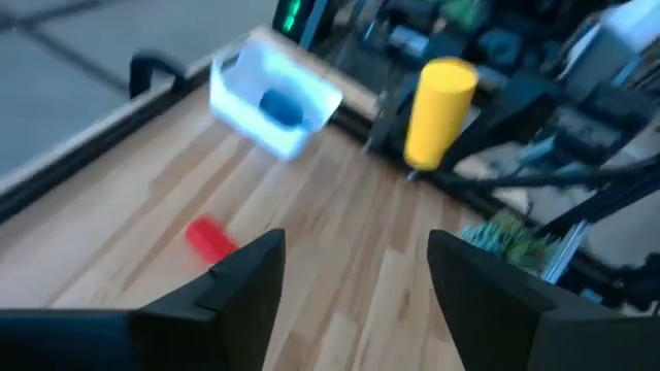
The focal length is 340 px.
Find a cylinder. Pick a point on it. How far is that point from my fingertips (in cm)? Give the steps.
Where the fingertips would meet: pixel (363, 247), depth ≈ 11.0 cm
Cylinder: pixel (439, 98), depth ≈ 18.4 cm
Forward = object depth − fingertip depth = 18.4 − 11.0 = 7.4 cm
Right of the fingertips ≈ 4.9 cm
Down from the fingertips ≈ -6.9 cm
Distance = √(forward² + right² + down²) = √(7.4² + 4.9² + (-6.9)²) = 11.2 cm
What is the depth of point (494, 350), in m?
0.074
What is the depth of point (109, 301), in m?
0.342
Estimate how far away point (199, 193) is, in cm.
46.2
